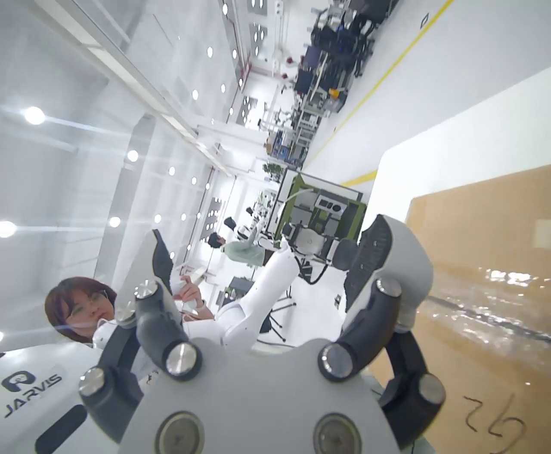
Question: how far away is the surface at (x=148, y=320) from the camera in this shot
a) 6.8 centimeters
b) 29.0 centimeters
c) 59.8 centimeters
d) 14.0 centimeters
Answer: a)

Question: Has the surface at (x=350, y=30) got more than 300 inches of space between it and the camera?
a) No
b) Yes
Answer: a)

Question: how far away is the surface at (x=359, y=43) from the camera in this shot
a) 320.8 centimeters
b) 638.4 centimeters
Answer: a)

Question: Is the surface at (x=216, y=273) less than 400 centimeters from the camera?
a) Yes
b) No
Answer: b)

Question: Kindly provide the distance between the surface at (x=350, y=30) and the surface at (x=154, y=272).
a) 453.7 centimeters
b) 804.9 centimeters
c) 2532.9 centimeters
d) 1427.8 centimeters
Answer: a)

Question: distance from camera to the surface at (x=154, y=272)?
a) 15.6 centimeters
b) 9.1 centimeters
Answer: b)

